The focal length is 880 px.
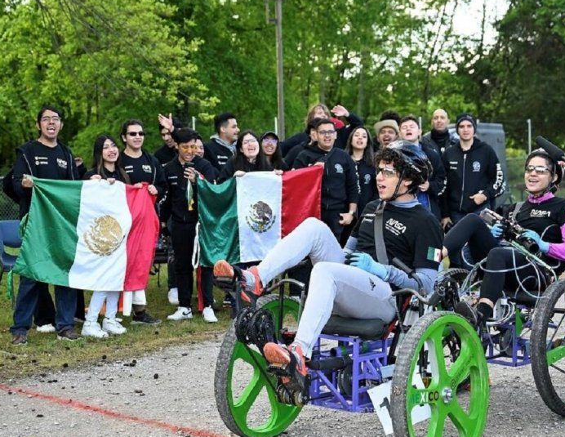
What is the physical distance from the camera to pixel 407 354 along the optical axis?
442 centimetres

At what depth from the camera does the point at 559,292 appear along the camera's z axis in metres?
5.64

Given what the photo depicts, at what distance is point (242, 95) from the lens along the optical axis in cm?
2751

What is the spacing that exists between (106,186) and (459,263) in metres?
3.67

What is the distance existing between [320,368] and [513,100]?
35739 mm

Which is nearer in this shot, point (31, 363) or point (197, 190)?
point (31, 363)

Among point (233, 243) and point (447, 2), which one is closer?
point (233, 243)

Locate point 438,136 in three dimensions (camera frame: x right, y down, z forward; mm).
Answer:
(2097, -1107, 11918)

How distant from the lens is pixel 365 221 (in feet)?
17.8

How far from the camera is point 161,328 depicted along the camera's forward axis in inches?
352

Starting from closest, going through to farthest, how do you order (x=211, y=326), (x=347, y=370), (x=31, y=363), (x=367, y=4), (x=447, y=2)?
1. (x=347, y=370)
2. (x=31, y=363)
3. (x=211, y=326)
4. (x=367, y=4)
5. (x=447, y=2)

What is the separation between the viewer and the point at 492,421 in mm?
5639

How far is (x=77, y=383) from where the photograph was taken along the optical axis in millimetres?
6749

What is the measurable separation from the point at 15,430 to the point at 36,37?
21388 millimetres

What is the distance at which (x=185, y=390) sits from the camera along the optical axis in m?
6.56

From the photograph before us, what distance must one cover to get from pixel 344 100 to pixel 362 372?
48.6 m

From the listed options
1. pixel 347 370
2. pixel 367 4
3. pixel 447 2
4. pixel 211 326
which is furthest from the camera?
pixel 447 2

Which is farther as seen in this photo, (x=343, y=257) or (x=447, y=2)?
(x=447, y=2)

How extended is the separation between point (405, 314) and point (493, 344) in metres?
1.11

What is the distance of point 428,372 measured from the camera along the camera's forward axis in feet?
15.6

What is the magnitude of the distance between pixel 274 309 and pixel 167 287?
6.70 metres

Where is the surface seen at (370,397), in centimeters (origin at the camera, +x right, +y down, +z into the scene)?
(46, 93, 462)

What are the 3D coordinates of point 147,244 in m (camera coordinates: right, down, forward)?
(-1.40, 0.27, 9.14)
